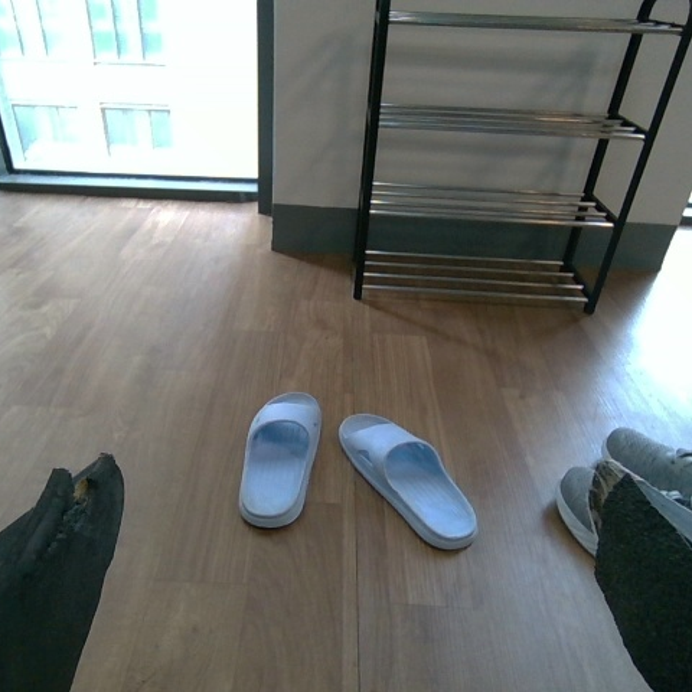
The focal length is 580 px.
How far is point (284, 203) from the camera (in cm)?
126.2
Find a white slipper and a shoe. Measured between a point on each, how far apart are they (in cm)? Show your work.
White slipper: pixel (401, 464), depth: about 74.0 cm
Shoe: pixel (635, 447), depth: about 71.9 cm
Difference in the image plane: about 29.3 cm
Depth difference = 74.0 - 71.9 = 2.1 cm
Straight-line distance = sqrt(difference in the image plane^2 + depth difference^2) = sqrt(29.3^2 + 2.1^2) = 29.4 cm
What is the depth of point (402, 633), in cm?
58.9
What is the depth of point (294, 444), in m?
0.773
